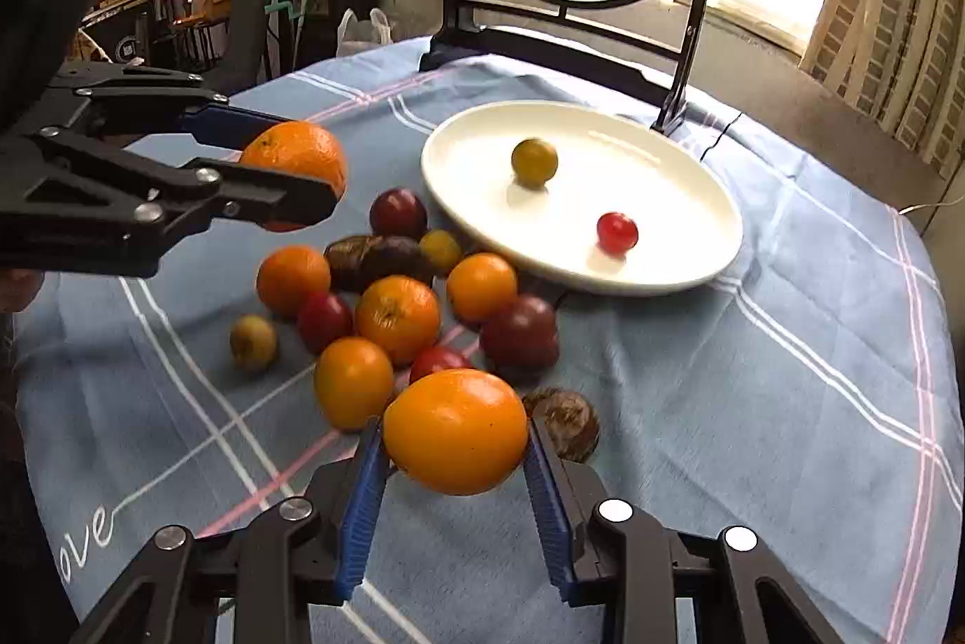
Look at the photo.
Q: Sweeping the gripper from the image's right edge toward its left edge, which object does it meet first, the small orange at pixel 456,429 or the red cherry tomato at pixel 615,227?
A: the red cherry tomato
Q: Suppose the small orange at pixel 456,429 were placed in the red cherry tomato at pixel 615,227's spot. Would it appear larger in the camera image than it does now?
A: no
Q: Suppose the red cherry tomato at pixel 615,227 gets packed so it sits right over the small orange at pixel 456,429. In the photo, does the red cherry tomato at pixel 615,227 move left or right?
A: left
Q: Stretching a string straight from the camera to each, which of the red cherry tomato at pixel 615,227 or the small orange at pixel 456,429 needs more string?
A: the red cherry tomato
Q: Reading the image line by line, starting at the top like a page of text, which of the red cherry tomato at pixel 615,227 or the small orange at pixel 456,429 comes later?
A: the small orange
